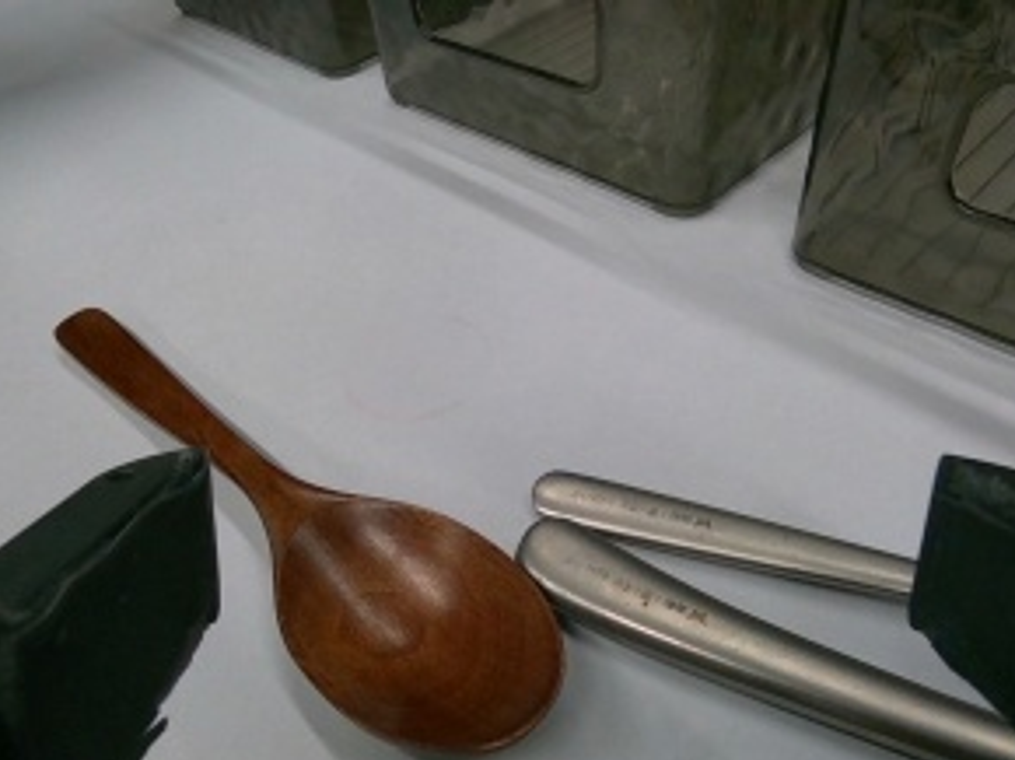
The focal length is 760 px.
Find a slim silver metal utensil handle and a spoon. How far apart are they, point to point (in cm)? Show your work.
Slim silver metal utensil handle: at (628, 600), depth: about 14.3 cm
Spoon: at (418, 621), depth: about 12.8 cm
Difference in the image plane: about 3.8 cm
Depth difference = 14.3 - 12.8 = 1.5 cm
Distance = sqrt(difference in the image plane^2 + depth difference^2) = sqrt(3.8^2 + 1.5^2) = 4.1 cm
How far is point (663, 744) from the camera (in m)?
0.129
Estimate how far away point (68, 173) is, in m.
0.299
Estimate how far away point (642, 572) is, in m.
0.146
